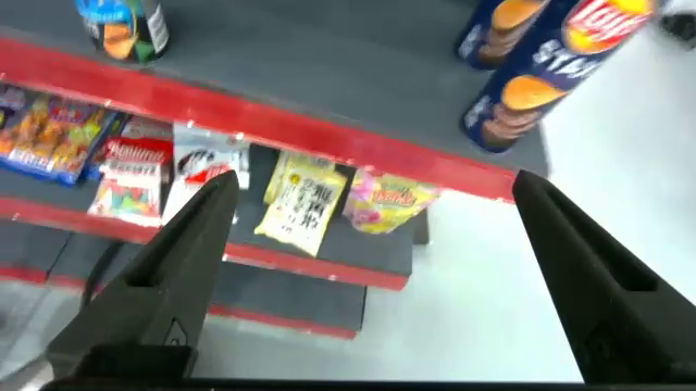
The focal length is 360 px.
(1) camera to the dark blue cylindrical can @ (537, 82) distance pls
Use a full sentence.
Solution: The camera sees the dark blue cylindrical can @ (537, 82) at a depth of 309 millimetres.
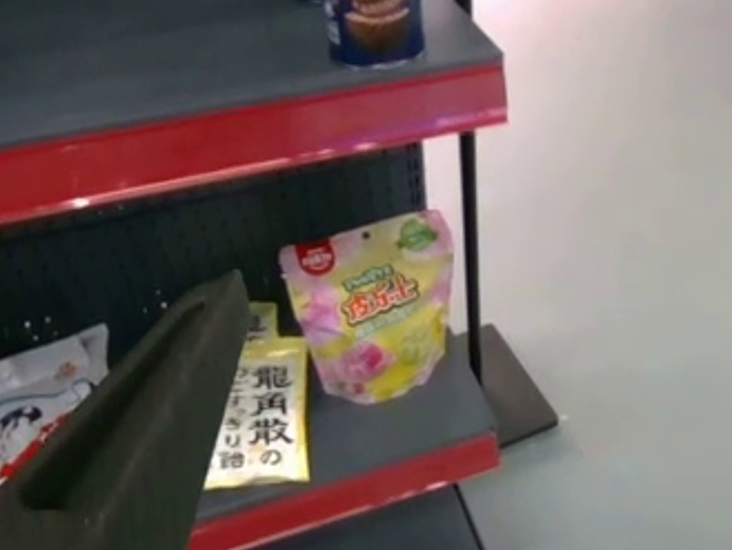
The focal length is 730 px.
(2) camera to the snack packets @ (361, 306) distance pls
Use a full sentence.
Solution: The camera sees the snack packets @ (361, 306) at a depth of 759 millimetres.
